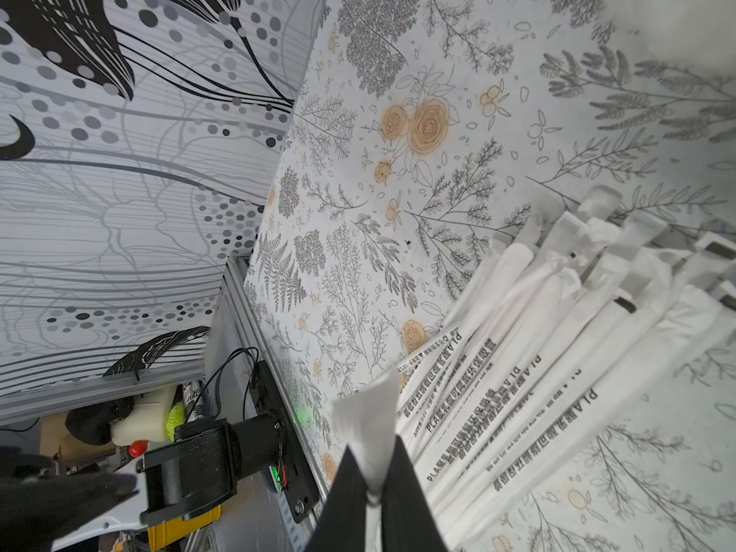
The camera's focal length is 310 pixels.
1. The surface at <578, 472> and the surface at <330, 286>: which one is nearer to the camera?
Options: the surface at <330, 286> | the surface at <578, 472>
the surface at <578, 472>
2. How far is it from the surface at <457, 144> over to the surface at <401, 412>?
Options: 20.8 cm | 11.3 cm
20.8 cm
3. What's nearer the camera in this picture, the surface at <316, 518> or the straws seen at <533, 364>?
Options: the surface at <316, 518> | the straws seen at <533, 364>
the surface at <316, 518>
